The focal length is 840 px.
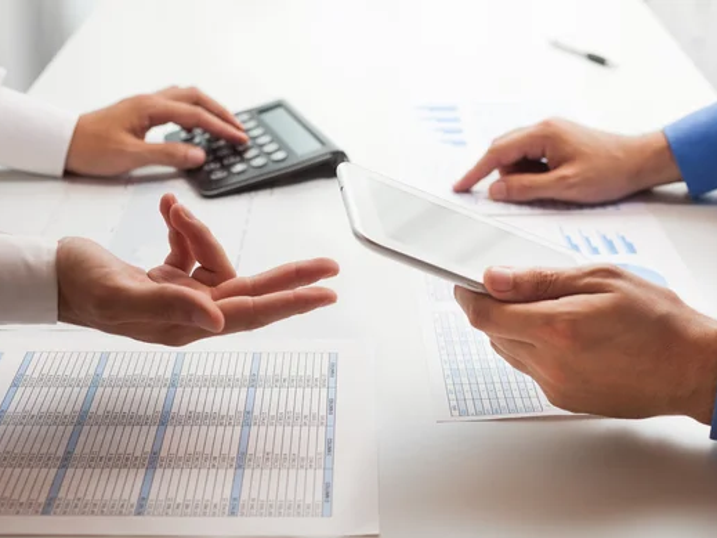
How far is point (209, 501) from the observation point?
1.85 ft

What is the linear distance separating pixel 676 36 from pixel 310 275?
1336 millimetres

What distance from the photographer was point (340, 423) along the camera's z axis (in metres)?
0.63

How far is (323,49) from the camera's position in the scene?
124 cm

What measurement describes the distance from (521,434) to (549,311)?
3.8 inches

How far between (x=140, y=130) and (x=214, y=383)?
0.41 m

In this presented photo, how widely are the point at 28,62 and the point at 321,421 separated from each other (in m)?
1.18

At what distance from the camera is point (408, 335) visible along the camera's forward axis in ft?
2.38

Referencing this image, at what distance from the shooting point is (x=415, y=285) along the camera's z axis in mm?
784

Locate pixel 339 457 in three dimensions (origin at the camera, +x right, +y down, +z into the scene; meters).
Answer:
(-0.01, 0.13, 0.60)

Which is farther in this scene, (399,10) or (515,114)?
(399,10)

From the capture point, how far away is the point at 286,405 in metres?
0.64

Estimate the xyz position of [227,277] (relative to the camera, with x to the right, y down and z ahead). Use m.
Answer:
(-0.11, 0.01, 0.68)

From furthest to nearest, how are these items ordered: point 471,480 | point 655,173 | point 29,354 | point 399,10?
point 399,10
point 655,173
point 29,354
point 471,480

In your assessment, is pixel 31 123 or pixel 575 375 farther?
pixel 31 123

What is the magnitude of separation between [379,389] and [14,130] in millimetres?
535

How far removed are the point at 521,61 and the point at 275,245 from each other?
0.55 meters

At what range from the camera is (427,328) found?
0.73 meters

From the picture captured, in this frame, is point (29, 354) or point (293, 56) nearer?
point (29, 354)

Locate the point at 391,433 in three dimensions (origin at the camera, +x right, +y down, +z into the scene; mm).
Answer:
(25, 122, 625)

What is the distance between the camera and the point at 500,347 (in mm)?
649

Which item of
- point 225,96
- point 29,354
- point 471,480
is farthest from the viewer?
point 225,96

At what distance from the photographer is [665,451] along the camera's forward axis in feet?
2.00
